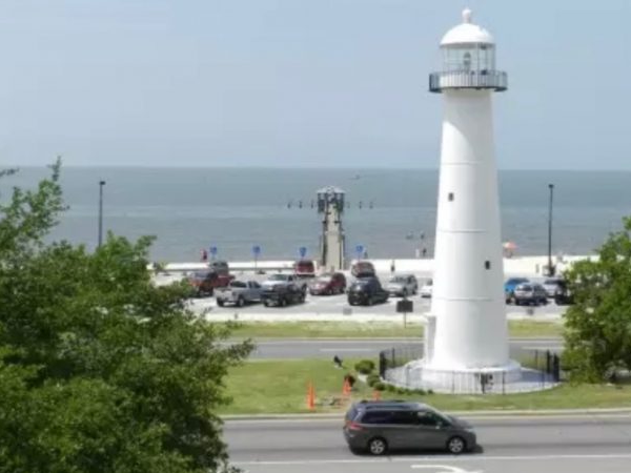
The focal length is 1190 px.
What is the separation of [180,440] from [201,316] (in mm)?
2898

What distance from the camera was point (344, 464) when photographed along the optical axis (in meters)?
27.2

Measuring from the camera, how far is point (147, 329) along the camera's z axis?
18727 millimetres

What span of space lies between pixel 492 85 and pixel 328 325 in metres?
17.8

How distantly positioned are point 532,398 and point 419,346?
29.2 feet

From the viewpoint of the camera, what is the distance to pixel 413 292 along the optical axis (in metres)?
65.1

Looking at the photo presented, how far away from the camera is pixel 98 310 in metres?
17.5

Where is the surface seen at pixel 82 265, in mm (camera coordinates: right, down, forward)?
(-3646, 453, 18627)

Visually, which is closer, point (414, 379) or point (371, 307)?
point (414, 379)

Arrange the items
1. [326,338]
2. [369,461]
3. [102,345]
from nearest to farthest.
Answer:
[102,345]
[369,461]
[326,338]

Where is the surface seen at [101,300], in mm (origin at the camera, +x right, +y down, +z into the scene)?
(-3192, 949, 17748)

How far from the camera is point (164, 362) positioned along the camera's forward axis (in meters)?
17.2

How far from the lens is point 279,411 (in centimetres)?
3273

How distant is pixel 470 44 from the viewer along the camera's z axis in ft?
123

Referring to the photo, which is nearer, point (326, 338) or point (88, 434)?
point (88, 434)

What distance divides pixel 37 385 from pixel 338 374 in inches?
905

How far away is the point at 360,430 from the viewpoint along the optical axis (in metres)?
27.8

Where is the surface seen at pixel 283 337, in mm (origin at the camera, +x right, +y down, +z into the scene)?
(-1287, 4074, 47701)

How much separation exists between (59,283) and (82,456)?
3.39 meters

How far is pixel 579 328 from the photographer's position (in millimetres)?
32156

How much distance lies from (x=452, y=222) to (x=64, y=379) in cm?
2287

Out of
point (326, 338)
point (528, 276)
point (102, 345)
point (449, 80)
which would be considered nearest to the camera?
point (102, 345)

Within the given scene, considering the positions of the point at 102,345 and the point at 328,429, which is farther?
the point at 328,429
